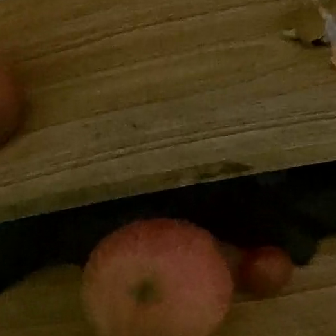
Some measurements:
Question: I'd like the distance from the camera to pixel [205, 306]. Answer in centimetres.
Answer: Pixel [205, 306] sits about 18.8 cm away.

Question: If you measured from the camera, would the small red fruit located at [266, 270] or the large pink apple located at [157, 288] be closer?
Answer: The large pink apple, it seems.

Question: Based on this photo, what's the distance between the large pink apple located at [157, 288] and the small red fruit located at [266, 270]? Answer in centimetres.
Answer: Around 5.9 cm, point to point.

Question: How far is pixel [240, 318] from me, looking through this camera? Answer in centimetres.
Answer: I'd estimate 22.1 cm.

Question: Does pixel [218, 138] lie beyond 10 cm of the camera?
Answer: Yes.

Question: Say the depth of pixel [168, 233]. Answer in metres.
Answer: Pixel [168, 233] sits about 0.198 m away.

